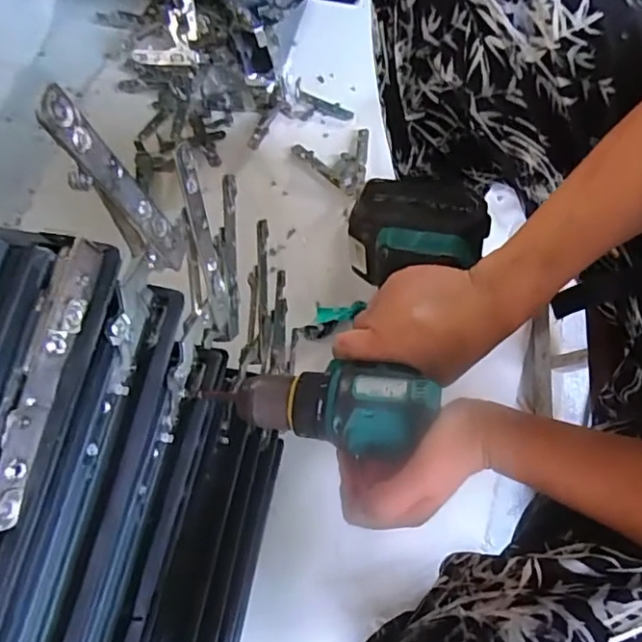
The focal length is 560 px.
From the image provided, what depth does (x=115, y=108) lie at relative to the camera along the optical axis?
107.9cm

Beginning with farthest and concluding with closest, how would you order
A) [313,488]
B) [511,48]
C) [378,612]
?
[313,488] > [378,612] > [511,48]

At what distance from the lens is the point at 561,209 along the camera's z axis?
0.372 meters

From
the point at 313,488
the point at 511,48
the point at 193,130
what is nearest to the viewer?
the point at 511,48

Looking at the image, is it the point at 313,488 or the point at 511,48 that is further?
the point at 313,488

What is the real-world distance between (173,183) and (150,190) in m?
0.039

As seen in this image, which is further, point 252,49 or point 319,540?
point 252,49

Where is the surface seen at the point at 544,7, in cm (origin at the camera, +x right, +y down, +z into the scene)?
(16.5, -22.4, 40.5)

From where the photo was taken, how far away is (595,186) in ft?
1.188

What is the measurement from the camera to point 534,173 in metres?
0.474

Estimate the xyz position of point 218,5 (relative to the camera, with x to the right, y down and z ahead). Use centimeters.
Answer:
(-16.6, -55.4, 110.1)

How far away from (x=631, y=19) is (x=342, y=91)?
0.705 m

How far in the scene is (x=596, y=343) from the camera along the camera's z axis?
22.62 inches

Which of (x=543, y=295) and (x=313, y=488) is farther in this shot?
(x=313, y=488)

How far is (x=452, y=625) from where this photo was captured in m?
0.289

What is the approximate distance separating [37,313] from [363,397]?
0.184 meters

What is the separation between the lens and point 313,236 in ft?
3.075

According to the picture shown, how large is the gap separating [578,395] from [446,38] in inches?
20.57

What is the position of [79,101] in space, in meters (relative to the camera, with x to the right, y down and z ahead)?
(-0.407, -0.376, 1.114)

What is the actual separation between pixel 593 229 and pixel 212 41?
0.902 metres

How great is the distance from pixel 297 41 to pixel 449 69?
660mm

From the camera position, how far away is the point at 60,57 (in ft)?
3.987

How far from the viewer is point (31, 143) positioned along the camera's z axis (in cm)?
109.9
